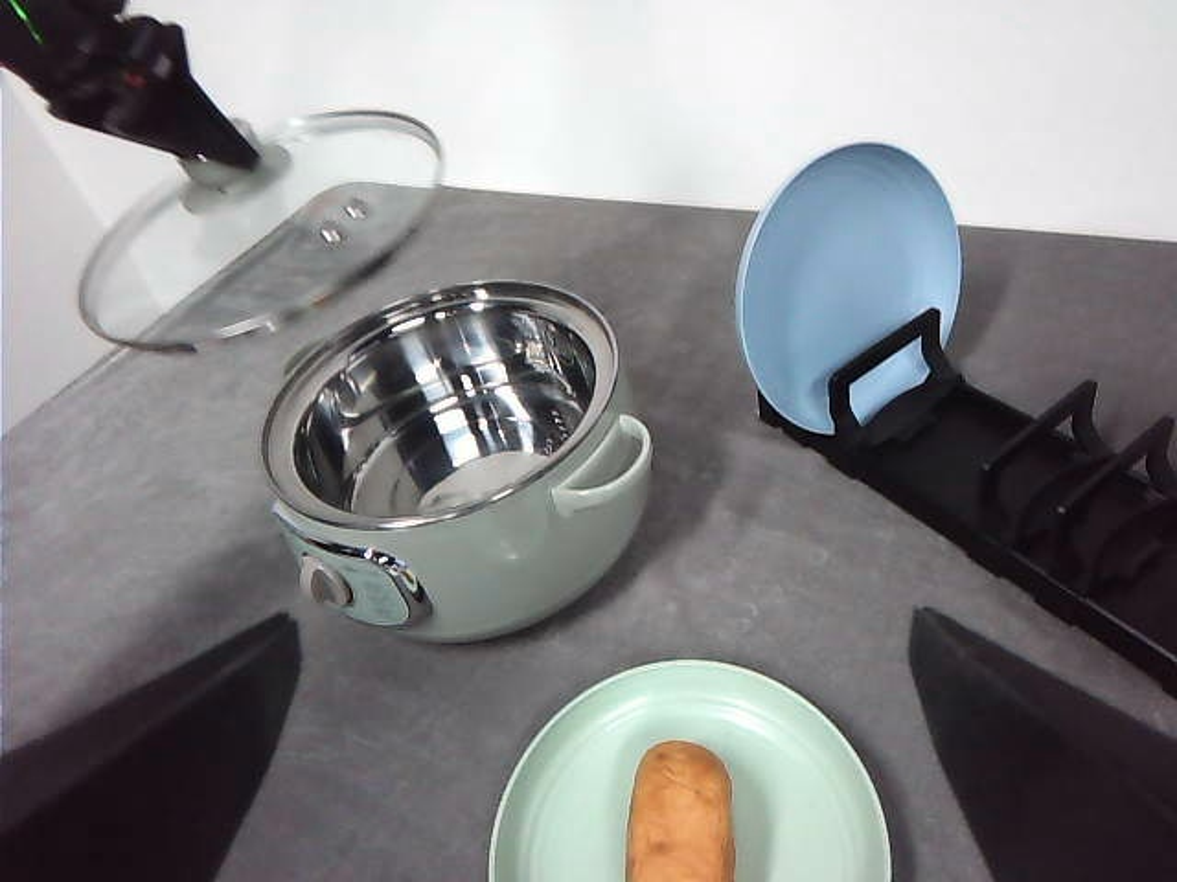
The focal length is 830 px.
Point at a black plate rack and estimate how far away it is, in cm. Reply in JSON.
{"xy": [949, 476], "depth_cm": 57.5}
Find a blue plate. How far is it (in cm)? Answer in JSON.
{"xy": [852, 248], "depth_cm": 59.8}
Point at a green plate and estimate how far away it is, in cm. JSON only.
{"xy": [806, 809], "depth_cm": 43.8}
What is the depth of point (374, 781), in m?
0.502
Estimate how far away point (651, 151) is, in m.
0.901
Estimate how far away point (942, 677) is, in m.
0.102
